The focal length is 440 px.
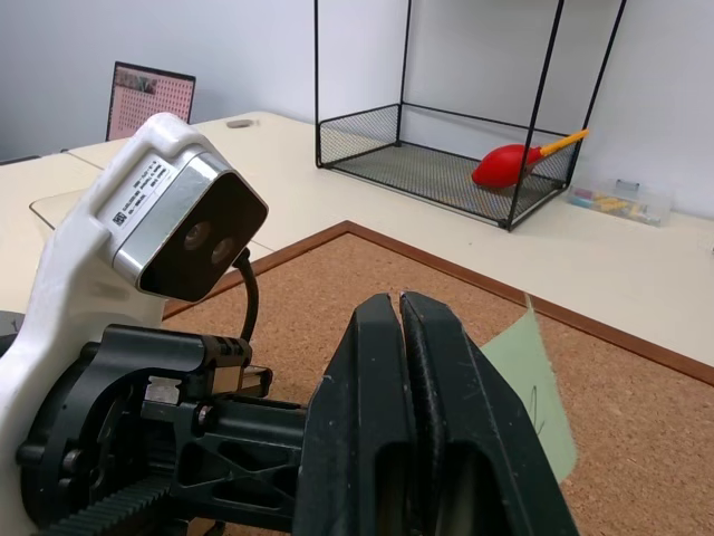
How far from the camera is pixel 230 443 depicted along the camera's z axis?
0.339 ft

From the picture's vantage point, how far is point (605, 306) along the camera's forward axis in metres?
0.356

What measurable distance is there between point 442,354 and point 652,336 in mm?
331

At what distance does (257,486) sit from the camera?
0.101 metres

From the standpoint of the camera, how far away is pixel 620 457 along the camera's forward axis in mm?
222

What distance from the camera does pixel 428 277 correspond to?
366 mm

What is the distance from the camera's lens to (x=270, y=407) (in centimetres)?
12.4

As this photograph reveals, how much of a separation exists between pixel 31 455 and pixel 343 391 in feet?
0.268

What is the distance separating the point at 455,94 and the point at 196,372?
24.89 inches

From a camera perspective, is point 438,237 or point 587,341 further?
point 438,237

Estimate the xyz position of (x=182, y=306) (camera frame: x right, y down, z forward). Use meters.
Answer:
(-0.123, 0.027, 0.318)

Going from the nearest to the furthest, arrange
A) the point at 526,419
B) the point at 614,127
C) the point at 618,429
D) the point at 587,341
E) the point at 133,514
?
the point at 526,419 → the point at 133,514 → the point at 618,429 → the point at 587,341 → the point at 614,127

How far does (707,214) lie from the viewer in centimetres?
51.8

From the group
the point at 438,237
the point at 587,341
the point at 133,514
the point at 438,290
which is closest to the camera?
the point at 133,514

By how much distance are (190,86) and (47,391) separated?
36.47 inches

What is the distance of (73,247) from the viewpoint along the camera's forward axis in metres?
0.111

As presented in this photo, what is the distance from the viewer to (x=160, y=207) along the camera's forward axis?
0.112 meters

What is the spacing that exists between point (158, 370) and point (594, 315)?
33.8 cm

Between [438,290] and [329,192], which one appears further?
[329,192]

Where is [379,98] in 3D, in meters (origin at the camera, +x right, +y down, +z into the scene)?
(0.045, -0.280, 0.717)

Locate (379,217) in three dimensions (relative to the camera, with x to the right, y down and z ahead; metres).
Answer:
(0.031, -0.058, 0.488)

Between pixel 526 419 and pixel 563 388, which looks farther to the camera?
pixel 563 388

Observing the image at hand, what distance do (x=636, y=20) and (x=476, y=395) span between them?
589 mm
